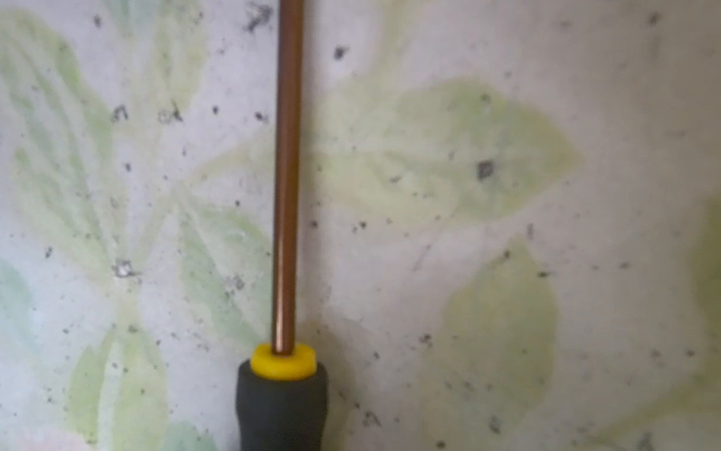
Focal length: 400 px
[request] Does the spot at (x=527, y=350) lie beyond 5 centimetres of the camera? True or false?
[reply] True.
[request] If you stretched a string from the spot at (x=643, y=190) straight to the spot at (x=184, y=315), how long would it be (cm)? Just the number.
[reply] 9.7
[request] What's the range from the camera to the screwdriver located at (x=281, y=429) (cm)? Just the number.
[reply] 7.6
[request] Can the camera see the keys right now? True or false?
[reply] False.
